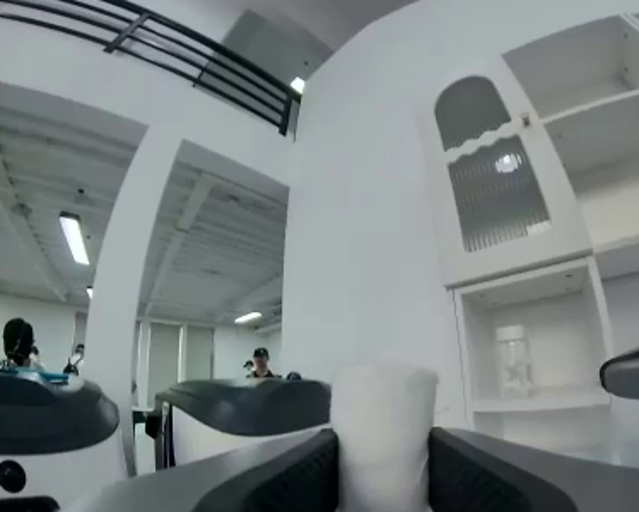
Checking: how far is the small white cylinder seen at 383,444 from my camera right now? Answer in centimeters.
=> 7.0 centimeters
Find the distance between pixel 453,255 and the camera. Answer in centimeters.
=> 49.4 centimeters
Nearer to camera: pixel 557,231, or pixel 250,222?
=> pixel 557,231
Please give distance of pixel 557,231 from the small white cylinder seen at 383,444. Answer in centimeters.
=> 48.8 centimeters
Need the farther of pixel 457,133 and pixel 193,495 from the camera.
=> pixel 457,133
